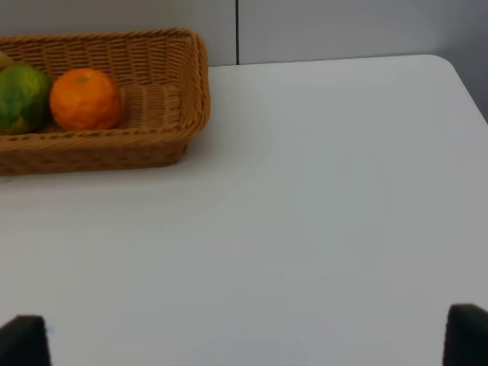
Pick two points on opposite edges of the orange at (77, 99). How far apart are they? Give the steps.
Physical span ~ 7.1 cm
Edge pixels: (49, 100), (119, 98)
Apparent span = sqrt((119 - 49)**2 + (100 - 98)**2) = 70 px
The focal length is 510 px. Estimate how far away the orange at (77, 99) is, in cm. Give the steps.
Depth = focal length * physical span / apparent span = 510 * 7.1 / 70 = 51.7 cm
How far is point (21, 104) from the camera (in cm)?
53.3
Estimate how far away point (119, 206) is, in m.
0.51
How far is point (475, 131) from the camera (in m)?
0.57
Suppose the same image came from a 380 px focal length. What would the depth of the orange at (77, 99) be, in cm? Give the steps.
Depth = focal length * physical span / apparent span = 380 * 7.1 / 70 = 38.5 cm
